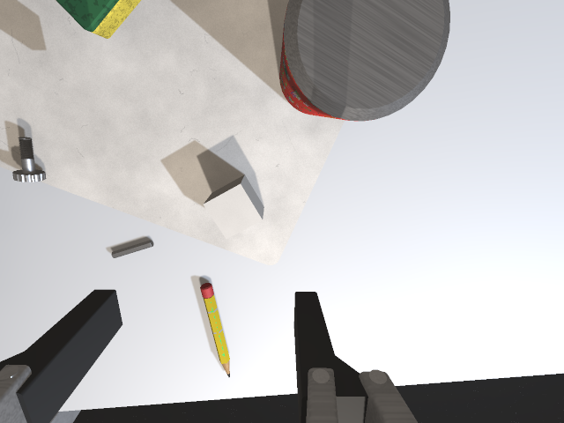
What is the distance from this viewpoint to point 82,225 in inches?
9.96

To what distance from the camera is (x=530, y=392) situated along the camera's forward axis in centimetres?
151.9

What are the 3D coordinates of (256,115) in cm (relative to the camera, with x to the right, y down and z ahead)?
(-1.9, -7.2, 22.6)

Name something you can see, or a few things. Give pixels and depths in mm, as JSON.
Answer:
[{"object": "can", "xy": [360, 55], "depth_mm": 94}, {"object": "block", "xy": [234, 207], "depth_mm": 217}, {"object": "bolt", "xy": [27, 164], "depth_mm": 222}, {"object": "pencil", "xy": [216, 325], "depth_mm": 277}]

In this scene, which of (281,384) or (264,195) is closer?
(264,195)

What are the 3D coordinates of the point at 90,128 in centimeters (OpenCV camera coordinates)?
(-14.5, -6.3, 22.7)

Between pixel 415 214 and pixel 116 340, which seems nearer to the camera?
pixel 415 214

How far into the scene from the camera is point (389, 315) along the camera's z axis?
289mm

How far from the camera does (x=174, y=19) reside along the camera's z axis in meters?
0.205

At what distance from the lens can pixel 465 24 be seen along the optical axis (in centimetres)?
21.0

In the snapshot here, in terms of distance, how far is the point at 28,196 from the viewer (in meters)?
0.244

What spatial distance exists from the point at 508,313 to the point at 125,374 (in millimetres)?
385

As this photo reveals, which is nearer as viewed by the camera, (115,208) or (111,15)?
(111,15)

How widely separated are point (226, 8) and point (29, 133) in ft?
0.574

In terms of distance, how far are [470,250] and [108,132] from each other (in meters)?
0.317

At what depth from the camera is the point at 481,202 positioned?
25.3 cm

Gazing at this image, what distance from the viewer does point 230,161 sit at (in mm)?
237

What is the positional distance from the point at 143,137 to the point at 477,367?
388 mm
